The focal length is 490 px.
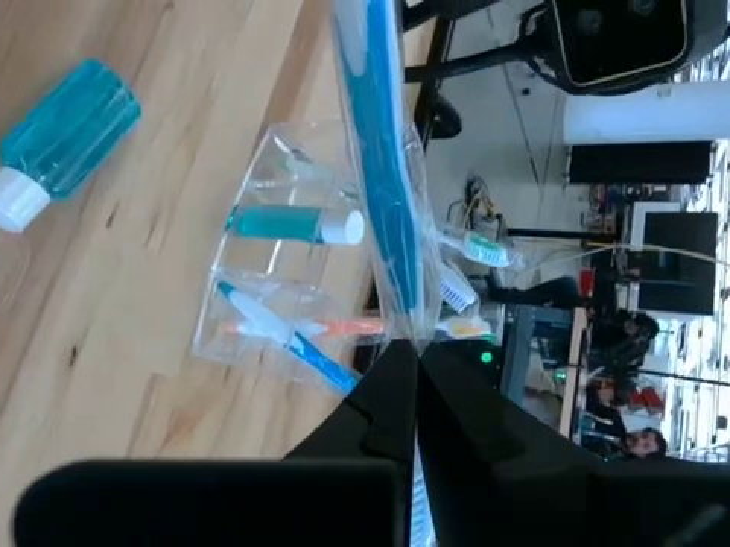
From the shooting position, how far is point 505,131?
13.647 ft

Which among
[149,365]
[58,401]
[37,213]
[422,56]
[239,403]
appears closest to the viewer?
[37,213]

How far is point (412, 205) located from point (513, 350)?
304.2 centimetres

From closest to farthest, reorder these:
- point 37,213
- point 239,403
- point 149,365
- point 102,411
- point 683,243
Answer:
point 37,213 < point 102,411 < point 149,365 < point 239,403 < point 683,243

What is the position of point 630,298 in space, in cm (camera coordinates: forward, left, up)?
(323.2, -174.8, -16.5)

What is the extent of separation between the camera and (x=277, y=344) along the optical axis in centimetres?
33.1

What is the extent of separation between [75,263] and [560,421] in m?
2.98

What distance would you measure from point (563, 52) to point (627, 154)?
6.19m

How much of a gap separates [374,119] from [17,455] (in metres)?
0.26

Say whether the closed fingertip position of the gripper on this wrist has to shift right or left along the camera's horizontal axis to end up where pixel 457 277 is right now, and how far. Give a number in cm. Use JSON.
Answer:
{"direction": "right", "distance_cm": 5.1}

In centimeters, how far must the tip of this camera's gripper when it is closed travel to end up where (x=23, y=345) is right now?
22.0

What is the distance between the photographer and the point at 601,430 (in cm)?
307.9

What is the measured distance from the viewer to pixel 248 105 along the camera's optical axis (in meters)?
0.36

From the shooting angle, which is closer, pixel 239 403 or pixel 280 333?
pixel 280 333

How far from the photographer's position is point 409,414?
0.233ft

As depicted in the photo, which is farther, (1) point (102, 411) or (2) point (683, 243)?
(2) point (683, 243)

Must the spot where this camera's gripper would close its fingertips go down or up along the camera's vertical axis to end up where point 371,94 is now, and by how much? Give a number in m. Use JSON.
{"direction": "up", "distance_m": 0.051}

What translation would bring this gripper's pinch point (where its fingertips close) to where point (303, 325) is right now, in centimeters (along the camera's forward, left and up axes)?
(22.6, 5.2, -1.6)

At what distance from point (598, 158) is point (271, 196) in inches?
239.82

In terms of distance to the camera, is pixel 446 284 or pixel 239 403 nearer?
pixel 446 284

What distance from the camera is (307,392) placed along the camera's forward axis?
0.46 m

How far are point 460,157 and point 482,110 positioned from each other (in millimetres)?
566

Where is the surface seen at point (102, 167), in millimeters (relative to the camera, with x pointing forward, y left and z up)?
(266, 142, 57)

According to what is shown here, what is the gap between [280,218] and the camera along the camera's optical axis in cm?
33.4

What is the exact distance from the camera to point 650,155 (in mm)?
5385

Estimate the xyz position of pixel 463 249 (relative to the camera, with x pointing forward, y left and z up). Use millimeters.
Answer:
(334, -66, 16)

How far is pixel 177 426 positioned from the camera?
327 millimetres
